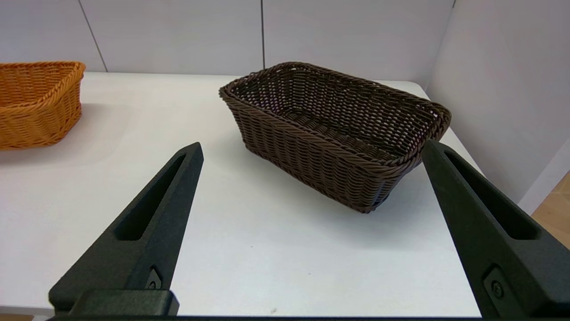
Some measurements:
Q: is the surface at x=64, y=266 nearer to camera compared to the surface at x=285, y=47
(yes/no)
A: Yes.
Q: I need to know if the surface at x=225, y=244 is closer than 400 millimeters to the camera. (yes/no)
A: Yes.
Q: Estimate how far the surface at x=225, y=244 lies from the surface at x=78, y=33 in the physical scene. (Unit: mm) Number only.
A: 647
